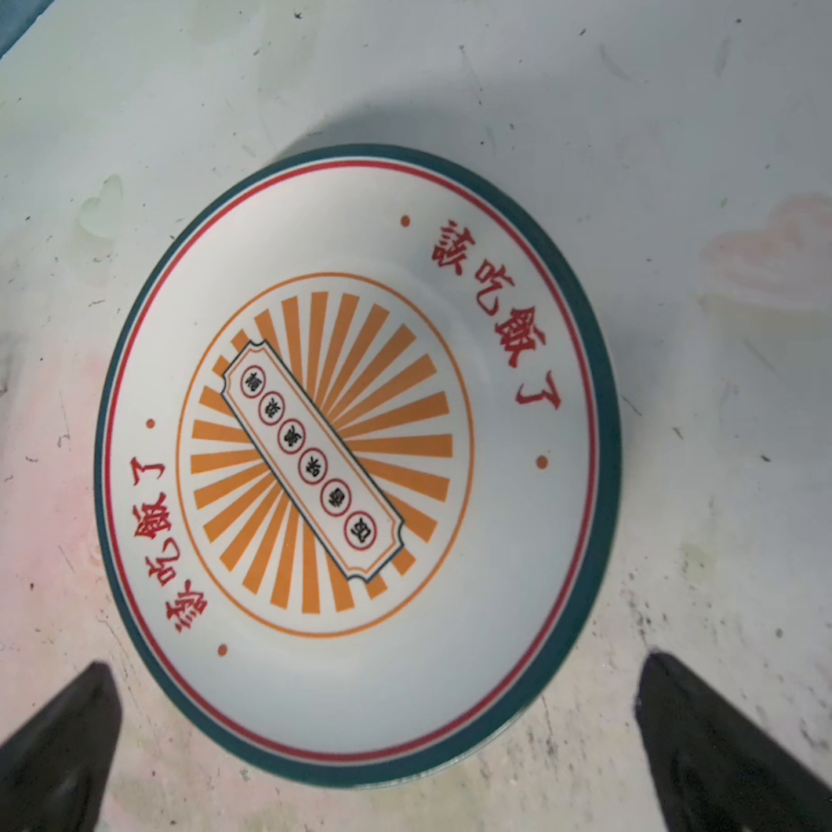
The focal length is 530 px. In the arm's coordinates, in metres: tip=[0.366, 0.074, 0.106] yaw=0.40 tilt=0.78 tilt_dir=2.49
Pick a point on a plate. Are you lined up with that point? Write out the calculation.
Plate: pixel (357, 461)
Spot straight below the gripper: (461, 617)
Error right in the picture: about -0.033 m
Error up in the picture: about 0.041 m
Picture right, in the arm's axes = (cos(yaw), sin(yaw)) = (cos(0.40), sin(0.40)) = (0.921, 0.389)
Picture up, in the arm's axes = (-sin(yaw), cos(yaw)) = (-0.389, 0.921)
Move = error right * picture right + error up * picture up = -0.033 * (0.921, 0.389) + 0.041 * (-0.389, 0.921) = (-0.046, 0.025) m
New position = tip + move = (0.366, 0.074) + (-0.046, 0.025) = (0.320, 0.099) m
Length of the move = sqrt((-0.046)^2 + 0.025^2) = 0.052 m
Lined up (within 0.02 m)? 0.052 >= 0.02, so no
